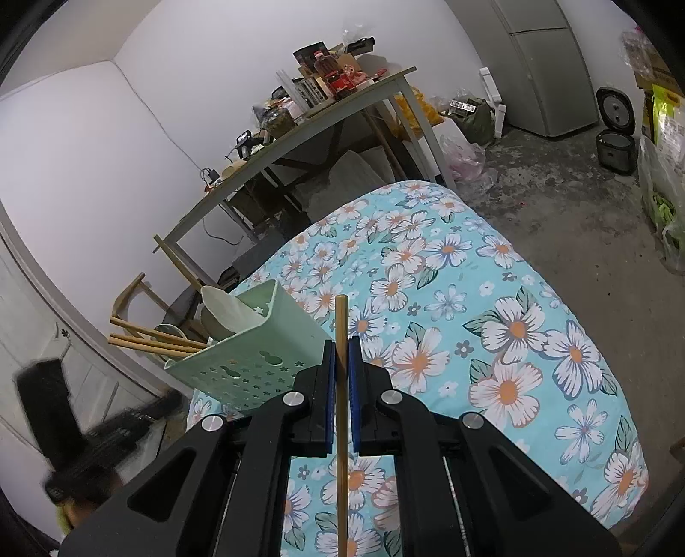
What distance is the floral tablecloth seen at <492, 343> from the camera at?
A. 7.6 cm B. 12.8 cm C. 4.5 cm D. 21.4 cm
D

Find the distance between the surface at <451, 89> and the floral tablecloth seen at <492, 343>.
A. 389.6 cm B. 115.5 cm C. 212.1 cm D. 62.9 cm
C

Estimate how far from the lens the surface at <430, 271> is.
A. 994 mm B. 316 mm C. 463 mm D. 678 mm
B

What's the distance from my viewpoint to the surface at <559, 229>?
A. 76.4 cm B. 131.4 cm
A

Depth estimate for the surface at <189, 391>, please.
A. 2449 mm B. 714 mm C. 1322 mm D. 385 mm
C

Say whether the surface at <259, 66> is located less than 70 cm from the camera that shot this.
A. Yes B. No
B

